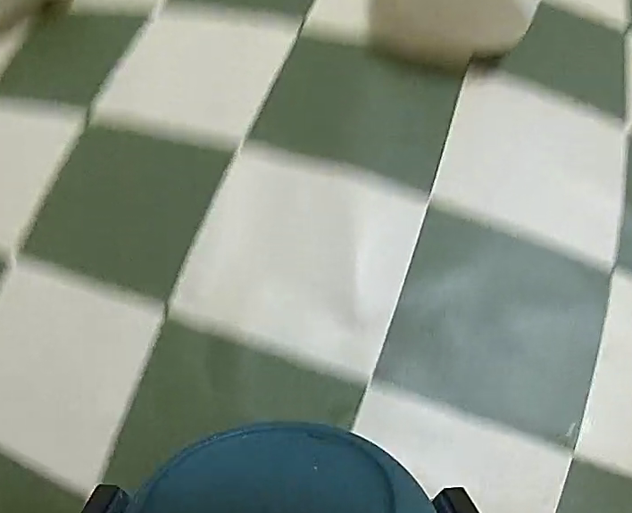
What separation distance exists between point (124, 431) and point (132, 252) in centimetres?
7.2

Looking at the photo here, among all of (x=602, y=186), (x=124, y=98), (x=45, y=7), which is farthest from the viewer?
(x=45, y=7)

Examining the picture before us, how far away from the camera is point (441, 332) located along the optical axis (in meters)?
0.195

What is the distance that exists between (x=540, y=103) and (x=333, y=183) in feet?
0.347

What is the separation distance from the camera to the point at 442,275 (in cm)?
20.3

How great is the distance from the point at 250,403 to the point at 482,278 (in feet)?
0.321

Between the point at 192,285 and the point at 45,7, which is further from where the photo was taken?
the point at 45,7

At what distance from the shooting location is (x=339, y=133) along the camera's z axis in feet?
0.751

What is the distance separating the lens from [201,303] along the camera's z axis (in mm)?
204

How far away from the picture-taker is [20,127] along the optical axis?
0.245m

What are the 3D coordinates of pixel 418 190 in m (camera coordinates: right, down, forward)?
(0.041, -0.027, 0.217)

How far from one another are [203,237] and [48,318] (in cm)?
7.2

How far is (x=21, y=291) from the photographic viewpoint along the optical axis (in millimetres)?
211

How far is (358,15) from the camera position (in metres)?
0.255

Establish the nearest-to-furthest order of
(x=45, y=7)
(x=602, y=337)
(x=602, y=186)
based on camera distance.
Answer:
1. (x=602, y=337)
2. (x=602, y=186)
3. (x=45, y=7)

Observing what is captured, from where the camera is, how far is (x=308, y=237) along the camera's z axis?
0.212m

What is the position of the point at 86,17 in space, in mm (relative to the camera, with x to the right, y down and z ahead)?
(-124, -140, 271)

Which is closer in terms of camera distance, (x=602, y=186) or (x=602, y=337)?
(x=602, y=337)

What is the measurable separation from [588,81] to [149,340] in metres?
0.233

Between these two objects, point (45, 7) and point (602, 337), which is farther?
point (45, 7)

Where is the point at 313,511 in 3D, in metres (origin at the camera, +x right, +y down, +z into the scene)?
(0.000, 0.041, 0.082)

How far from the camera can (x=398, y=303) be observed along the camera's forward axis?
0.200 m

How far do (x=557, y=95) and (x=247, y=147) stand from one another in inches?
5.69
